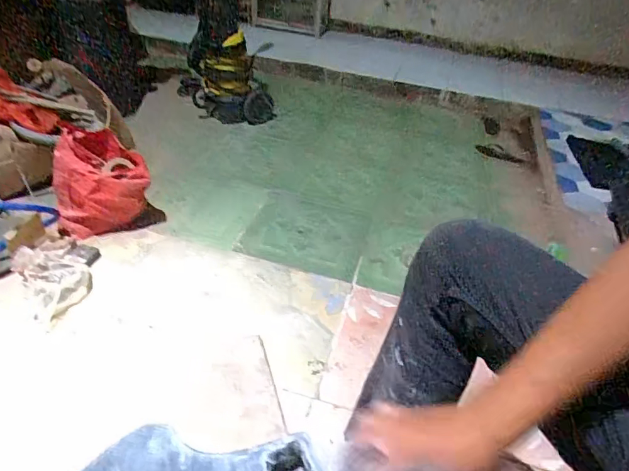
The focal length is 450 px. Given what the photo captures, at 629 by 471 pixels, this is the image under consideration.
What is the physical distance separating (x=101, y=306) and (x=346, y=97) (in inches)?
54.80

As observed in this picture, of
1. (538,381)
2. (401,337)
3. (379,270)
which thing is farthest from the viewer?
(379,270)

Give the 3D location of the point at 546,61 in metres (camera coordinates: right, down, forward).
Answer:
(1.152, -0.865, 2.239)

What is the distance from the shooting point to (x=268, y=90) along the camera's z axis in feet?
6.717

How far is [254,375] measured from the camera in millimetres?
578

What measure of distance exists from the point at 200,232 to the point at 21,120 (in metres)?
0.619

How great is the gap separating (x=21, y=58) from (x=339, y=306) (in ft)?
4.529

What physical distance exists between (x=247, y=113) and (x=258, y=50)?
54.9 centimetres

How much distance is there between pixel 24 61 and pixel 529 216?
1.901 metres

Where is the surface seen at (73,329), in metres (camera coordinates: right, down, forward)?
(-0.589, 0.229, 1.099)

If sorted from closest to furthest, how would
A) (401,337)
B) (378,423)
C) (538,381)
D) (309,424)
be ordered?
(538,381)
(378,423)
(401,337)
(309,424)

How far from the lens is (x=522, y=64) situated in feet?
7.154

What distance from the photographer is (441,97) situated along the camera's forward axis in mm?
2137

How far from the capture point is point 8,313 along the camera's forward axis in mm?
1107

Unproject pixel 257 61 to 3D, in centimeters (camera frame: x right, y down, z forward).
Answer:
(-23.9, -73.3, 189.2)

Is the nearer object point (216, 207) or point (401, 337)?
point (401, 337)

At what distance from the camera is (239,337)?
3.827 feet

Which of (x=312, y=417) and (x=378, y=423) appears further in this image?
(x=312, y=417)

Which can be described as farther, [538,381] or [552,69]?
[552,69]

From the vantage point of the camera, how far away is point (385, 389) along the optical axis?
1.918ft

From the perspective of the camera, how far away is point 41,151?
136.6cm

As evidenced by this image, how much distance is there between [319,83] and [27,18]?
3.880ft

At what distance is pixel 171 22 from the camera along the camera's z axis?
2.461m
